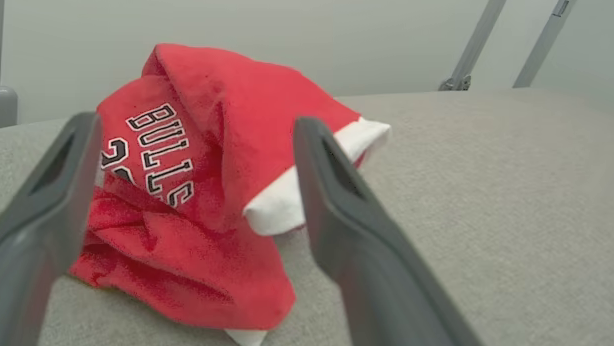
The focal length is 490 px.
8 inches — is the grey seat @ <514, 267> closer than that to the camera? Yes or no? no
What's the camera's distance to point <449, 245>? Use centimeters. 35.2 centimeters
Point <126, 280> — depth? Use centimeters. 22.4 centimeters
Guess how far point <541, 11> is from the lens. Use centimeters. 117.5 centimeters
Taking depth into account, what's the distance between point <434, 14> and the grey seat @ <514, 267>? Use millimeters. 815 millimeters
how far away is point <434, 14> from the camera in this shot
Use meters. 1.057 meters
